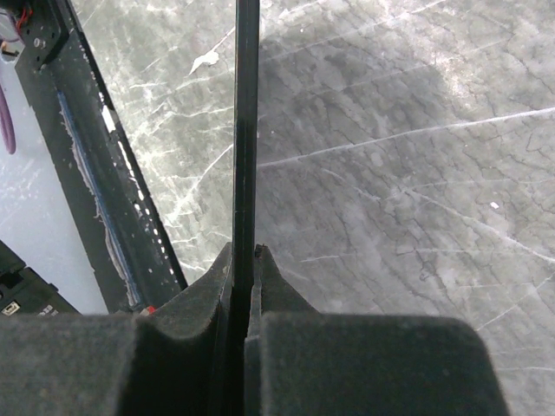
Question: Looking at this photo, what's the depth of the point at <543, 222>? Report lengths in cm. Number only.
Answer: 20.8

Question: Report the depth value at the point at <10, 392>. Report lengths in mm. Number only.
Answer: 29

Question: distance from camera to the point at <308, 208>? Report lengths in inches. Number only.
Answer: 11.0

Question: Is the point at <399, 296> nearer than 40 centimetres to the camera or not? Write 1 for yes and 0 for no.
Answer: 1

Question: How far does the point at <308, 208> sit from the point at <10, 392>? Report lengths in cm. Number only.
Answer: 25.4

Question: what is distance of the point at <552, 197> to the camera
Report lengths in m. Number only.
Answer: 0.206

